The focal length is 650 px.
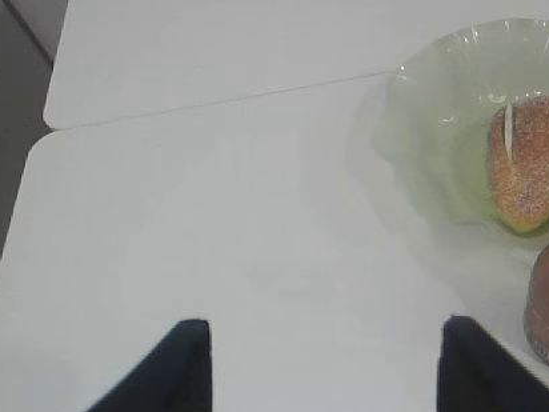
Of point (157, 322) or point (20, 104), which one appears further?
point (20, 104)

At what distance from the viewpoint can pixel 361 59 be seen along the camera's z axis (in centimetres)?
62.8

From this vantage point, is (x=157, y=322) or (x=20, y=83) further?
(x=20, y=83)

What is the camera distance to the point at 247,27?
2.277 ft

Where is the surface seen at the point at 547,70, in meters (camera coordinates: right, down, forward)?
(0.227, -0.113, 0.534)

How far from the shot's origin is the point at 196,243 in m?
0.545

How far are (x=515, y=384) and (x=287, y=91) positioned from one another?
551 millimetres

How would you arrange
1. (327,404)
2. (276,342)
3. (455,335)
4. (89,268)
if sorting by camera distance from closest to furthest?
(455,335), (327,404), (276,342), (89,268)

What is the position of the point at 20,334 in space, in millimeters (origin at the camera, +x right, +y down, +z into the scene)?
(-199, 100, 534)

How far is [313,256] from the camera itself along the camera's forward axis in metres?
0.512

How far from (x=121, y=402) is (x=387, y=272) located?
1.357ft

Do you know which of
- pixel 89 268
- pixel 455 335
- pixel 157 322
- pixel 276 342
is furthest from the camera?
pixel 89 268

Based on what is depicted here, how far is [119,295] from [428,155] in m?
0.274

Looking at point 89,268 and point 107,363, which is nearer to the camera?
point 107,363

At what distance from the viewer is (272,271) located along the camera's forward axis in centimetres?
51.3

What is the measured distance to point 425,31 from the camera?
629 mm

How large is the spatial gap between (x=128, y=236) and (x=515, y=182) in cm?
31.7

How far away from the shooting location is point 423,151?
1.734 ft

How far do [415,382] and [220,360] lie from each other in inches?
5.50

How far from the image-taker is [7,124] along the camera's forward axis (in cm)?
125.9

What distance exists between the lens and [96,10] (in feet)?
2.532

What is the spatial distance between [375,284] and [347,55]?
0.254m

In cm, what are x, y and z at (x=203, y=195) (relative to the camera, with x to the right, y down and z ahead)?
(-6.2, -0.9, 57.4)
